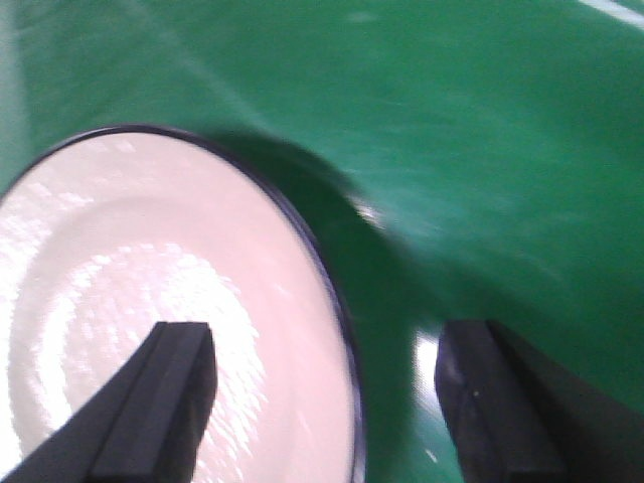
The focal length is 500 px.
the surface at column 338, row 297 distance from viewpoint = 161 mm
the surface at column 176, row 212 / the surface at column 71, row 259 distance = 74 mm
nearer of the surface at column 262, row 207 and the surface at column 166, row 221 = the surface at column 262, row 207
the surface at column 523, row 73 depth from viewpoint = 190 mm
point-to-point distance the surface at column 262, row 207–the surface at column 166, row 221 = 64 mm
